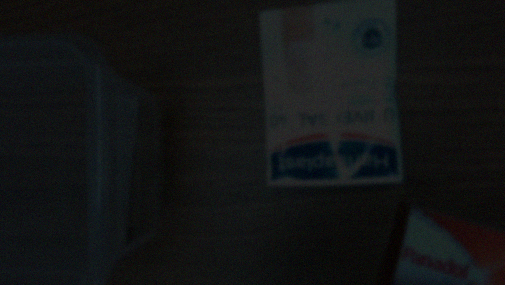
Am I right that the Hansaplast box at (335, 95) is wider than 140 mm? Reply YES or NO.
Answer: NO
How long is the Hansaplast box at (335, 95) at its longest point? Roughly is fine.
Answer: 106 mm
